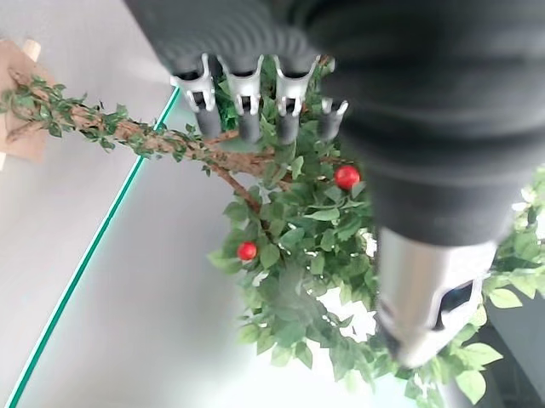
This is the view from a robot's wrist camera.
Camera distance of point column 414, row 165, in cm?
Answer: 6.1
what is distance of point column 77, row 188 to the camera
(in cm)
Answer: 85.8
Need to know the nearer one: point column 392, row 200 or point column 33, row 141.
Answer: point column 392, row 200
Work out which of point column 415, row 132 and point column 252, row 78 is closer to the camera.
Answer: point column 415, row 132
Work out how far point column 347, row 90 is from the camera's viewpoint. (in cm)
Answer: 6.6
